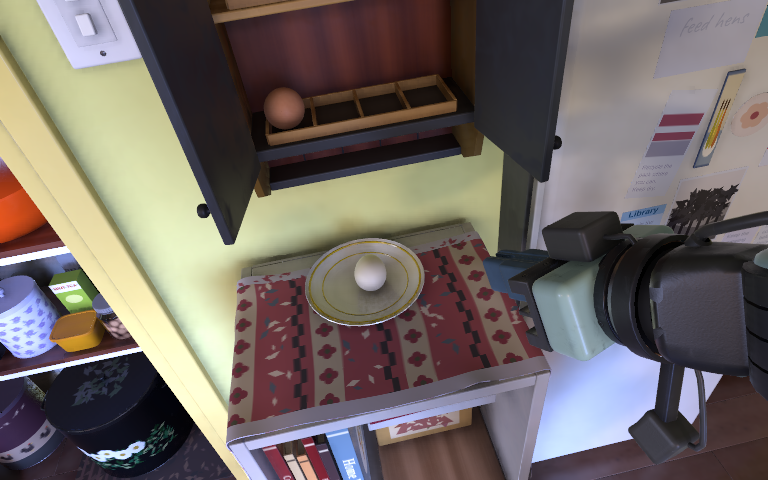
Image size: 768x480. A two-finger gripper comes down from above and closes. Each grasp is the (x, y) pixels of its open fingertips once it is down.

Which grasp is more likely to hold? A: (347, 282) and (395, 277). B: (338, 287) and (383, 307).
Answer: A

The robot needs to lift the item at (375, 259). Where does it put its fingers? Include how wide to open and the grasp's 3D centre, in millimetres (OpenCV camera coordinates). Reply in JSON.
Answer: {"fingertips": [[348, 284], [394, 275]], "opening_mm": 62, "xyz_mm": [-17, 53, 627]}

